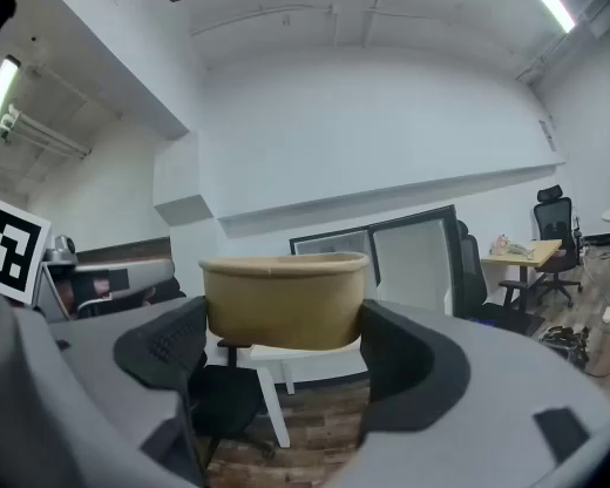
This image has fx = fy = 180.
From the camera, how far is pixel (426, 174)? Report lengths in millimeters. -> 1214 mm from the camera.
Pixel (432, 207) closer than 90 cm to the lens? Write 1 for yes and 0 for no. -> 0
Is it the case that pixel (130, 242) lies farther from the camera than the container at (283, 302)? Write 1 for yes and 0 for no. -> 1
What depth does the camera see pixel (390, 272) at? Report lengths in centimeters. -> 79.5 cm from the camera.
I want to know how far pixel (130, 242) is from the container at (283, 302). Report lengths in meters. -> It comes to 2.007 m.
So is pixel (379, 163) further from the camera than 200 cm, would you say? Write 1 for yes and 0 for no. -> 0
